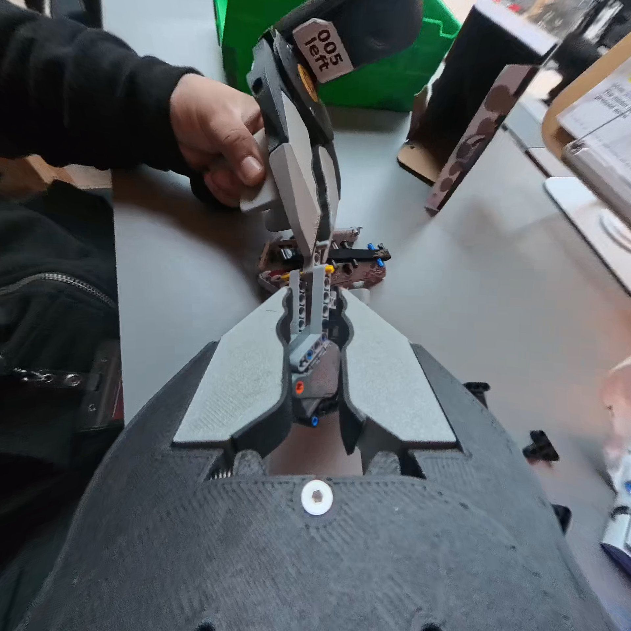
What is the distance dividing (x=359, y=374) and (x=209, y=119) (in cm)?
20.2

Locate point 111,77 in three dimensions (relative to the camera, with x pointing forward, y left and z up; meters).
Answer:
(0.197, 0.152, 0.177)

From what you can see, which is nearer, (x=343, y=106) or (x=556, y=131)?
(x=556, y=131)

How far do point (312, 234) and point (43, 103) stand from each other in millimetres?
247

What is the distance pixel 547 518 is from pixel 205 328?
0.21 m

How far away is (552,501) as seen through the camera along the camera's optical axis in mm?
202

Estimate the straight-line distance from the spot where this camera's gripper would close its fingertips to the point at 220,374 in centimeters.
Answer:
8.4

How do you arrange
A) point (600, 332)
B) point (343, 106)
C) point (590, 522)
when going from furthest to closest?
point (343, 106), point (600, 332), point (590, 522)

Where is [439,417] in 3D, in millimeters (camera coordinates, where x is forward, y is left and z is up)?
(69, -33, -27)

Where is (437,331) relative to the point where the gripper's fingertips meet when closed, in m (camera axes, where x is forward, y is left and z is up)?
(0.097, -0.115, -0.029)

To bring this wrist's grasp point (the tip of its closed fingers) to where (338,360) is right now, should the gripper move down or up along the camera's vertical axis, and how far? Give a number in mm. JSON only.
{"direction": "down", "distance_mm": 40}

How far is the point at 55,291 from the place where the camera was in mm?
193

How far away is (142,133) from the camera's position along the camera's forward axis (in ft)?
0.70

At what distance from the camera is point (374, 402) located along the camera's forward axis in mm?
73

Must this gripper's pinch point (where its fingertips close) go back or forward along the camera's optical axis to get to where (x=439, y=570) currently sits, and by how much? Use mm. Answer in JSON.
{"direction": "back", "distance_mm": 111}

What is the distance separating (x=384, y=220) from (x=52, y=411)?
0.34m

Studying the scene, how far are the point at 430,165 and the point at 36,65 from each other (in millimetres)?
398

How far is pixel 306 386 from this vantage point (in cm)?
13.4

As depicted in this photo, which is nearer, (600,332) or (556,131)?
(600,332)

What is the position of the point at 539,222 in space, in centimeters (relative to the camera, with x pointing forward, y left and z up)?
(35.8, -30.2, 12.6)

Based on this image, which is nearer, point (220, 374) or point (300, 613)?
point (300, 613)

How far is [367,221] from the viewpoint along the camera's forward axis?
29.6cm

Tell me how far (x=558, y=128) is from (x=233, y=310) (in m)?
0.44

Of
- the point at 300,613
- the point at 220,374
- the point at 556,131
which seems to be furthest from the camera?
the point at 556,131

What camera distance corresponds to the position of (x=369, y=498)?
0.05 metres

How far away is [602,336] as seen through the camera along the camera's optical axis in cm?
28.7

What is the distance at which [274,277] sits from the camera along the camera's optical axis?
0.684 ft
